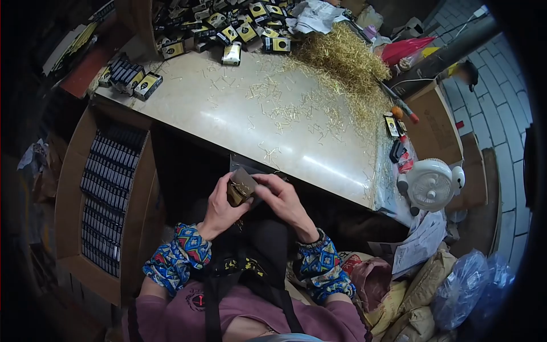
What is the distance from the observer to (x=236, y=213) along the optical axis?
13.88 inches

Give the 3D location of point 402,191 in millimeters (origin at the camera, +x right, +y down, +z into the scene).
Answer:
(531, 94, 552)

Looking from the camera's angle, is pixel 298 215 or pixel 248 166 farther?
pixel 248 166

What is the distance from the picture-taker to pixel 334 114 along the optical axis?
511mm

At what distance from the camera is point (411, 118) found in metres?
0.386

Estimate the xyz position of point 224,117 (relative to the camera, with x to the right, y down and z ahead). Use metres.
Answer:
(-0.112, -0.123, 0.408)

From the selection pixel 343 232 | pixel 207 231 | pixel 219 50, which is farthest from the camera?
pixel 343 232

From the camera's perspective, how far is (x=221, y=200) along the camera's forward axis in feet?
1.123

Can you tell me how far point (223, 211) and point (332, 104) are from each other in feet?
1.497

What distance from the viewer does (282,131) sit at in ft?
1.459

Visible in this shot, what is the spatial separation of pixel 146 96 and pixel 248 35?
13.93 inches

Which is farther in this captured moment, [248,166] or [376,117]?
[376,117]

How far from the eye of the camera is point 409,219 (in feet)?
1.746

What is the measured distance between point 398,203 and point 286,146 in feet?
1.634

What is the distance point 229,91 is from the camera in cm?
42.8

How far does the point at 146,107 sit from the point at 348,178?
0.593m

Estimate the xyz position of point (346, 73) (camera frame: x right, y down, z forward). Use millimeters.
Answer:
(278, -339, 523)

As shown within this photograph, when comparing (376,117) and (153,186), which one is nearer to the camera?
(153,186)

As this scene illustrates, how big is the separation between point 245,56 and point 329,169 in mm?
425

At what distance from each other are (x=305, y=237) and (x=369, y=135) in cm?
43.2

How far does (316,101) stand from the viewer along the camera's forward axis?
50.2cm

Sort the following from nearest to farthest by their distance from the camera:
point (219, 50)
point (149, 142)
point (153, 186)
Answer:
point (149, 142) < point (219, 50) < point (153, 186)

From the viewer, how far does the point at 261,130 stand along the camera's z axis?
0.428m
